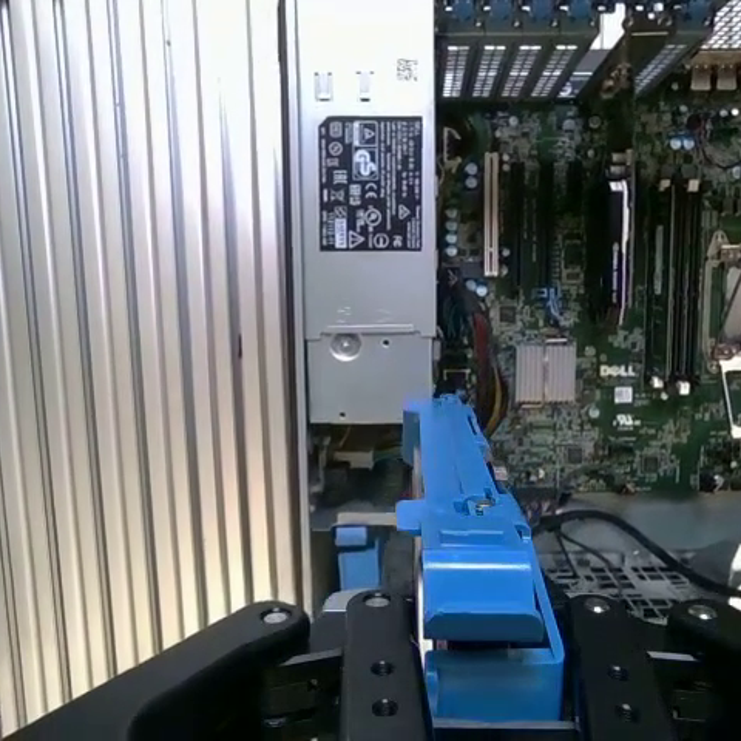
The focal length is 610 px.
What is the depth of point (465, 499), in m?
0.14
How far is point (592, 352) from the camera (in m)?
0.45
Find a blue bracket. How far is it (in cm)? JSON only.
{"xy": [487, 598], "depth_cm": 9.6}
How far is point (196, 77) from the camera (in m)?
0.45
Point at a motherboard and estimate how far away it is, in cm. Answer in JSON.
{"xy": [658, 258], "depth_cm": 42.4}
